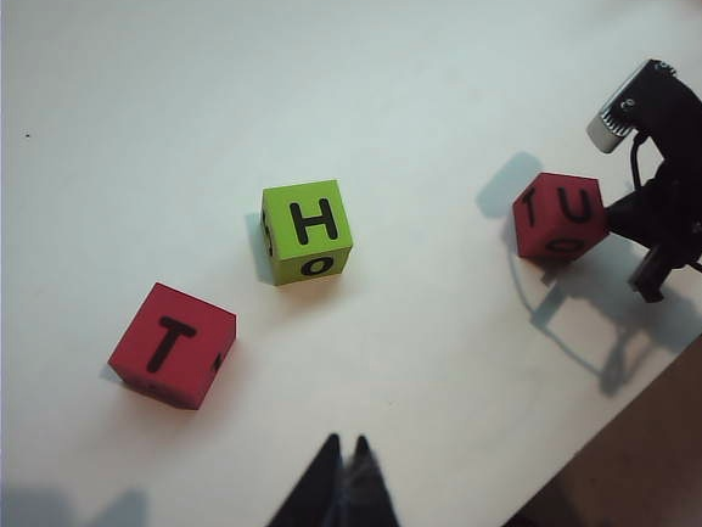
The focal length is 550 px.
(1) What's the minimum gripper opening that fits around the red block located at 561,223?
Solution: around 7.1 cm
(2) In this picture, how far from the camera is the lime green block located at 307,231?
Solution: around 35.9 cm
